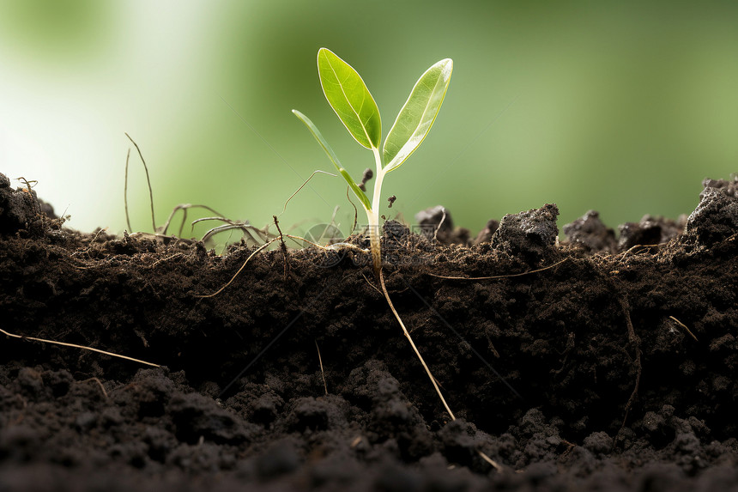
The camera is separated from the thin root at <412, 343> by 14 cm.
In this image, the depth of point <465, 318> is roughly 15 cm.
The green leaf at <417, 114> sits 16 cm from the camera.
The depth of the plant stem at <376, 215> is 16 cm.
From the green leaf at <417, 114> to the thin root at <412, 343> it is 7 cm.
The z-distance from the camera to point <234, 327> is 15 cm.
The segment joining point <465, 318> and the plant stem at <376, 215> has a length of 4 cm.
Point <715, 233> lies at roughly 16 cm from the camera.
